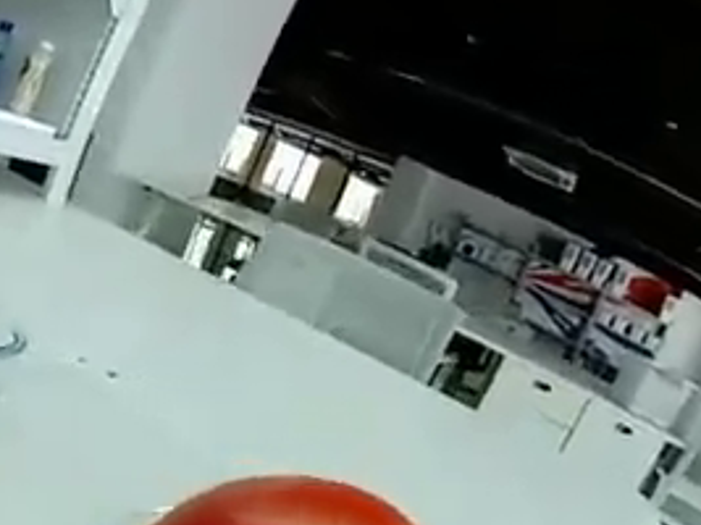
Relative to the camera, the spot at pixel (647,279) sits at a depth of 5.56 m.
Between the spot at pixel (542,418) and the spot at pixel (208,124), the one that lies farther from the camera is the spot at pixel (208,124).
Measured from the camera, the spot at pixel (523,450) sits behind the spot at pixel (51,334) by 0.38 m.
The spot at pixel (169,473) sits 0.37 m from the camera.
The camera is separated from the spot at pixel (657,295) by 5.50 m.
